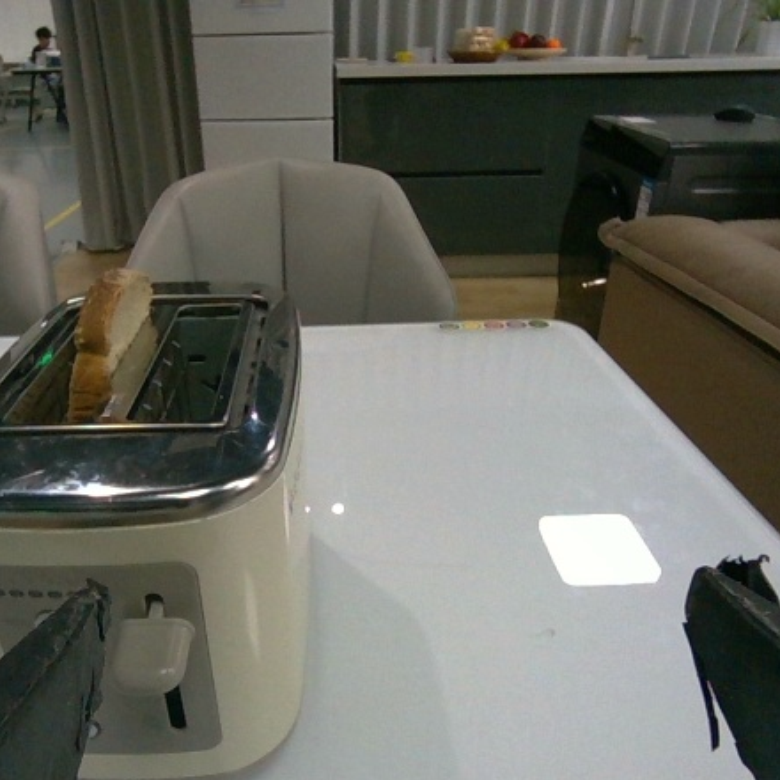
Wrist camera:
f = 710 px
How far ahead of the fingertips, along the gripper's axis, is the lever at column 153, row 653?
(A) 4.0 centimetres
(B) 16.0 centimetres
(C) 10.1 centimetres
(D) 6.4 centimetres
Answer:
(C)
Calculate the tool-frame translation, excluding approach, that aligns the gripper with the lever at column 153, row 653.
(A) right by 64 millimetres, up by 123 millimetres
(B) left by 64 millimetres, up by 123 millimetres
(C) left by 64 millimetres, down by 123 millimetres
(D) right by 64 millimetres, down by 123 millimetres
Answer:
(C)
